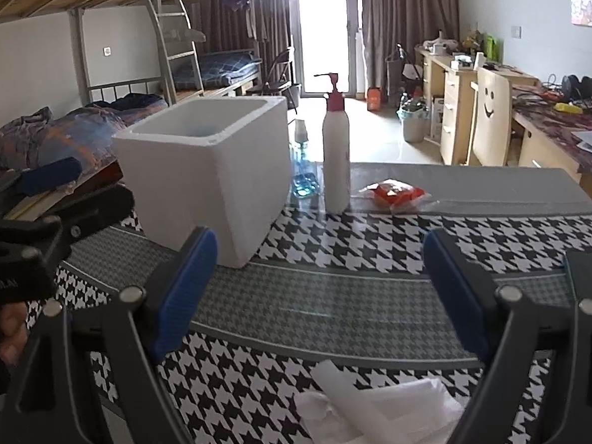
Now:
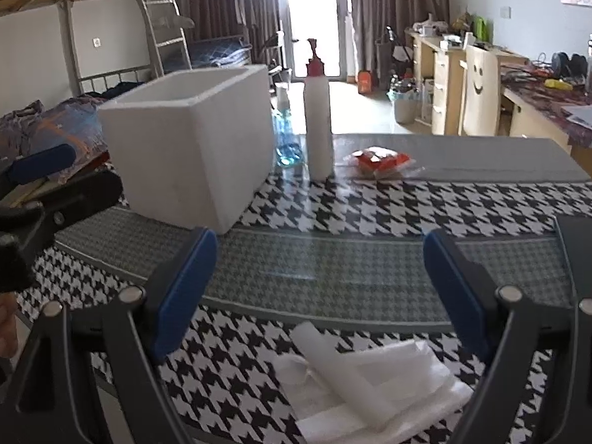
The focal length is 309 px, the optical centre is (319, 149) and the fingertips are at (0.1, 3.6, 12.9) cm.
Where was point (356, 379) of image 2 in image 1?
[373, 413]
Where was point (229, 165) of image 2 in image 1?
[248, 201]
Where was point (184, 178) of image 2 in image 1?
[202, 211]
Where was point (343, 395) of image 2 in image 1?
[361, 427]
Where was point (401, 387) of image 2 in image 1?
[415, 421]
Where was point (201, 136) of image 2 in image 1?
[222, 174]
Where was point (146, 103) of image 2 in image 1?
[166, 137]
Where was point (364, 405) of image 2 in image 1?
[381, 437]
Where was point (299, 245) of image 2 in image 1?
[317, 281]
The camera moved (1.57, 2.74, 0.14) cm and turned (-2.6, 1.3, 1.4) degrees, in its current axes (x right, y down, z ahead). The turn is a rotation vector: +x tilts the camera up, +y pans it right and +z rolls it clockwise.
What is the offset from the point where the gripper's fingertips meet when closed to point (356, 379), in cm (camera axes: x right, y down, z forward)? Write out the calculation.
In image 1: (373, 413)
Lens distortion: too large to triangulate
Depth by eye: about 17.1 cm
Right of the camera: about 2.6 cm
Down from the camera: about 16.2 cm
From the fingertips = (right, down, depth) - fingertips = (2.6, 16.2, 17.1) - (0.1, 3.6, 12.9) = (2.5, 12.6, 4.2) cm
Between the fingers? no
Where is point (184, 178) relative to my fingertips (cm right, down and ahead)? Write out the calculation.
In image 1: (202, 211)
Lens distortion: too large to triangulate
Depth by eye: about 30.7 cm
Right of the camera: about -14.4 cm
Down from the camera: about 3.1 cm
From the fingertips = (right, down, depth) - fingertips = (-14.4, 3.1, 30.7) - (0.1, 3.6, 12.9) = (-14.5, -0.5, 17.8) cm
Between the fingers? no
